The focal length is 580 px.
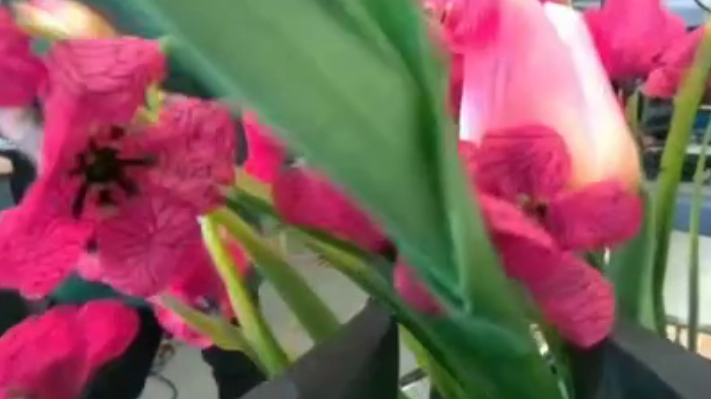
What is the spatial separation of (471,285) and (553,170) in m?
0.020

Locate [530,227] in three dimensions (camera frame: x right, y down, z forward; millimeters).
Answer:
(24, 4, 78)

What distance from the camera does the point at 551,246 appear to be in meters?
0.079

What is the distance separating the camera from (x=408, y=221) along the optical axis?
0.074m

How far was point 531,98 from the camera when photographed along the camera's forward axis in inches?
3.32

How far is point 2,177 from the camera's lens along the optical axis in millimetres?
2537

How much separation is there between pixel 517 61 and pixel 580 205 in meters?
0.024

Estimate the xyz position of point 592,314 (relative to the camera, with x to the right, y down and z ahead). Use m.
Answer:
(0.036, 0.017, 0.082)

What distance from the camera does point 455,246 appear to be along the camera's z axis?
75 millimetres

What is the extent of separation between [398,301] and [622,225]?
0.117ft

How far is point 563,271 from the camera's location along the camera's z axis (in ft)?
0.261

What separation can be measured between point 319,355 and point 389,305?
0.056ft

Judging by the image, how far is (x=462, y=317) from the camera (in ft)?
0.261

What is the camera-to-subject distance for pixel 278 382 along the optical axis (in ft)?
0.237

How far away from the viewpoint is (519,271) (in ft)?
0.260

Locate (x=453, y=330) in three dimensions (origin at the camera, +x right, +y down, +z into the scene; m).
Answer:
(0.014, 0.019, 0.082)
